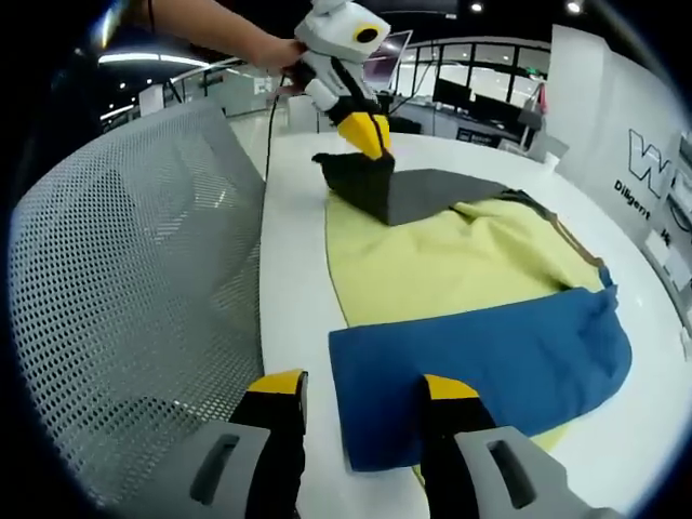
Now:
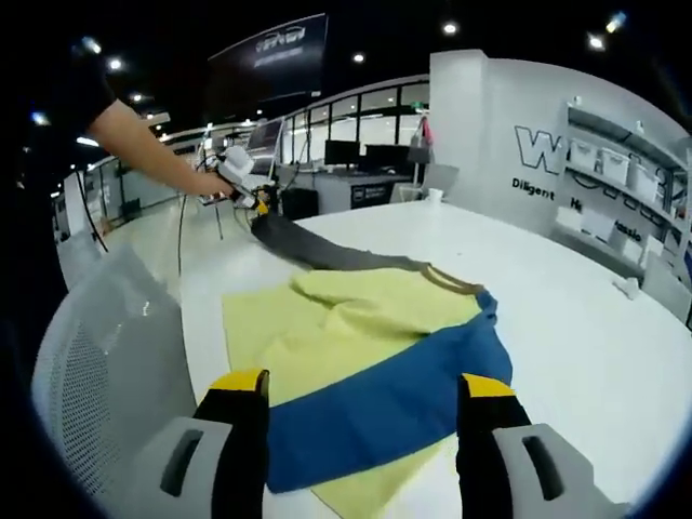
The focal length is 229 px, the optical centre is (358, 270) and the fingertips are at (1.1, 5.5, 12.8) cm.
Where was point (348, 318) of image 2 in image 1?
[495, 235]
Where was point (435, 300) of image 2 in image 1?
[570, 254]
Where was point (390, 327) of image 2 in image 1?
[541, 263]
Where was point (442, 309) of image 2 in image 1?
[578, 268]
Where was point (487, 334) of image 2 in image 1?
[611, 316]
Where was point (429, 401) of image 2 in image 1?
[571, 368]
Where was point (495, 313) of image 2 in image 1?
[616, 296]
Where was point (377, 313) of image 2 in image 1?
[531, 241]
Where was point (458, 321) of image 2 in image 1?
[591, 288]
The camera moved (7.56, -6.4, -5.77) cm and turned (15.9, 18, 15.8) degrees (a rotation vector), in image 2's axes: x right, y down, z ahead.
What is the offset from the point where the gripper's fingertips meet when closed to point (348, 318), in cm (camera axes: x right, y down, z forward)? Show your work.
Match in image 1: (495, 235)
Lens distortion: too large to triangulate
Depth ≈ 29.2 cm
Right of the camera = (x - centre x) × depth / focal length = (348 - 358) × 29.2 / 229 = -1.3 cm
Down from the camera = (y - centre y) × depth / focal length = (318 - 270) × 29.2 / 229 = 6.1 cm
Offset = (right, down, depth) - fingertips = (-1.3, 6.1, 29.2) - (1.1, 5.5, 12.8) = (-2.4, 0.6, 16.4) cm
Between the fingers? no
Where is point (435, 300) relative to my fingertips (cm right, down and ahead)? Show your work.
Match in image 1: (570, 254)
Lens distortion: too large to triangulate
Depth ≈ 35.1 cm
Right of the camera ≈ 12.2 cm
Down from the camera ≈ 4.7 cm
Offset = (right, down, depth) - fingertips = (12.2, 4.7, 35.1) - (1.1, 5.5, 12.8) = (11.1, -0.8, 22.3) cm
Between the fingers? no
